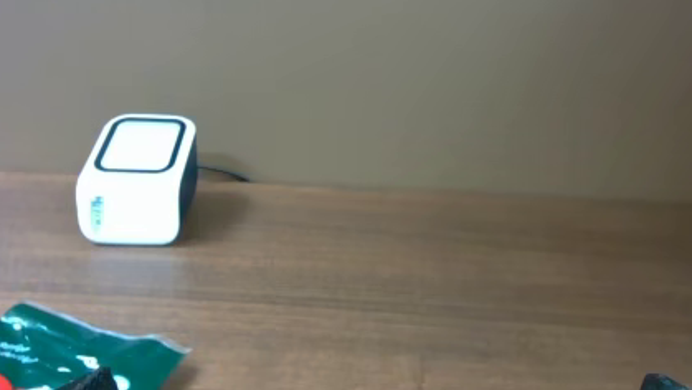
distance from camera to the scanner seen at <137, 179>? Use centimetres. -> The image puts the scanner seen at <137, 179> at a depth of 48 centimetres.
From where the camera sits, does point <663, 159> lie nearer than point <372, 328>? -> Nope
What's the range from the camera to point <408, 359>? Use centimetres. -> The camera sees point <408, 359> at a depth of 37 centimetres.
